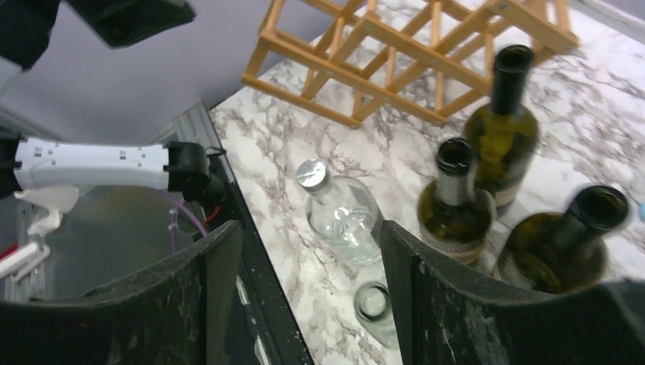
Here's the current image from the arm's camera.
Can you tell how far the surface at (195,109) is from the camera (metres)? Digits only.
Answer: 0.825
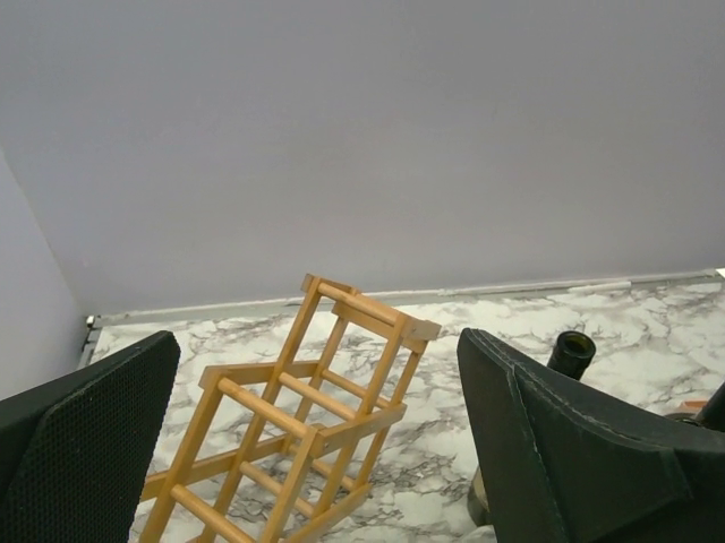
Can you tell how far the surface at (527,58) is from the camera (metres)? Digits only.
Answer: 0.643
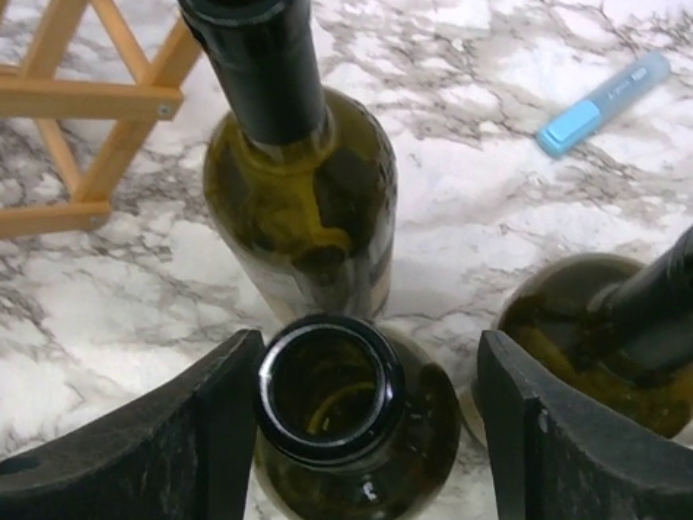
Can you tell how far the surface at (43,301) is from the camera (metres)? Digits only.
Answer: 0.430
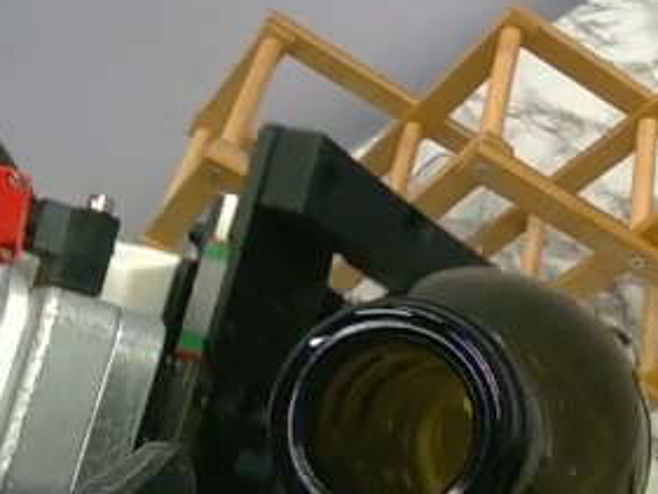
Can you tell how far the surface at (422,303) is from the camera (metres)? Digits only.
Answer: 0.116
